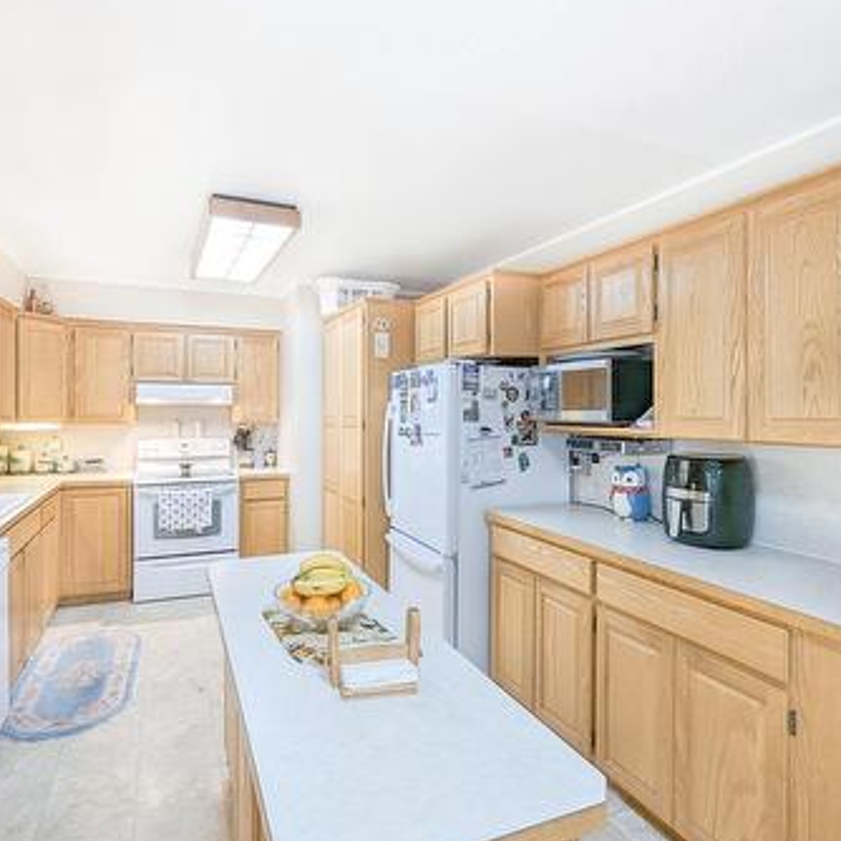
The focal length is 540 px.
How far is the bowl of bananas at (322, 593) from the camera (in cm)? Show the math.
Opposite edges: (277, 590), (368, 590)
Physical span ≈ 24.3 cm
Span in the image = 368 - 277 = 91 px
Depth = focal length · physical span / span in the image = 540 · 24.3 / 91 = 144.2 cm
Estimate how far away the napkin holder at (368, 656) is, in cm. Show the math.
Opposite edges: (327, 652), (421, 652)
Physical span ≈ 20.1 cm
Span in the image = 421 - 327 = 94 px
Depth = focal length · physical span / span in the image = 540 · 20.1 / 94 = 115.5 cm
